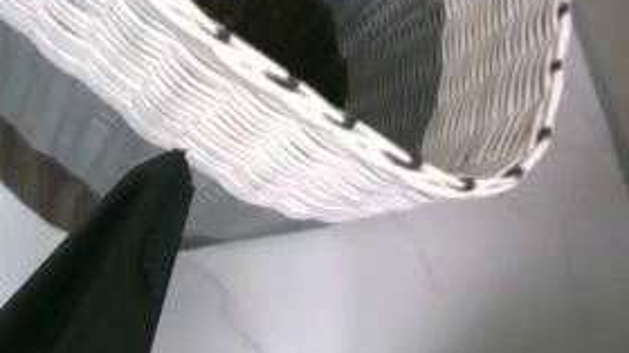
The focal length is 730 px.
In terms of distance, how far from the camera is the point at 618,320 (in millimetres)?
1010

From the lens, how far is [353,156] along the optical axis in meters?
0.390

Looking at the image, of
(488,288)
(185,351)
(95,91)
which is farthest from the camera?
(488,288)

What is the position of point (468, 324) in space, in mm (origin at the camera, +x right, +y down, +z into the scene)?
(197, 189, 906)

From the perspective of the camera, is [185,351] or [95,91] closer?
[95,91]

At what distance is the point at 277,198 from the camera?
47.7 cm

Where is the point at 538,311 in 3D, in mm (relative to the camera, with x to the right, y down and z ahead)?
(305, 184, 957)

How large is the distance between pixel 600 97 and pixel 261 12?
24.28 inches

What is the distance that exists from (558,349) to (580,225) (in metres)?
0.193

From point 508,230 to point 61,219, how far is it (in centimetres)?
56.8

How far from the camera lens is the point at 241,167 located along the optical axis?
45.6 centimetres

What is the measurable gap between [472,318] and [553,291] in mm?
148

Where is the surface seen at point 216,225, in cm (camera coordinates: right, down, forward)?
(-7.5, 3.9, 58.4)

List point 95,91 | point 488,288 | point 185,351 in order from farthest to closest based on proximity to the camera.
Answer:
point 488,288 > point 185,351 > point 95,91

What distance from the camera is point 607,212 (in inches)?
41.83

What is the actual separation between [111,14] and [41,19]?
69 millimetres

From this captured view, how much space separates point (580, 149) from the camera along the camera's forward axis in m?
1.078

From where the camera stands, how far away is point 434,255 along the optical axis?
91.7 cm

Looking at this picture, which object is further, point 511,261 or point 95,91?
point 511,261

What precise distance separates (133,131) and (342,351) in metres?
0.442

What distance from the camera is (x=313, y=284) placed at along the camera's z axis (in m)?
0.836

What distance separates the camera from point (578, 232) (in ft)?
3.368

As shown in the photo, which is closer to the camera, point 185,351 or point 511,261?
point 185,351
